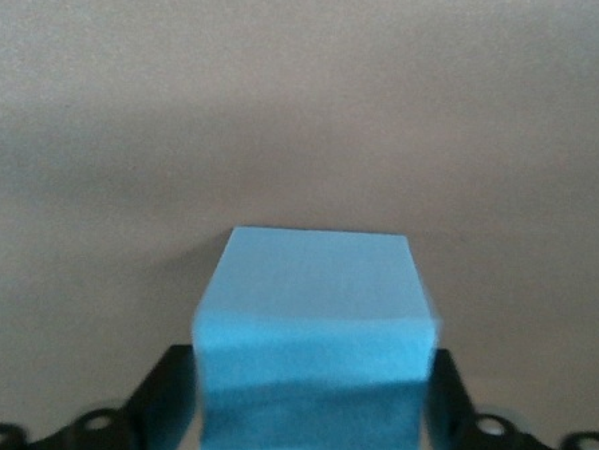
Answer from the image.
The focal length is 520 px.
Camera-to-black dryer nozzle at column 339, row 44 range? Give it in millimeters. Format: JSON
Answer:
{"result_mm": null}
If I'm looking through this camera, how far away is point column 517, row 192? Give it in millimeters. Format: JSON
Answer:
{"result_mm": 164}
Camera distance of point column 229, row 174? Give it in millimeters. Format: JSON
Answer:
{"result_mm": 166}
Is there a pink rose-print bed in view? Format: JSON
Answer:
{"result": false}
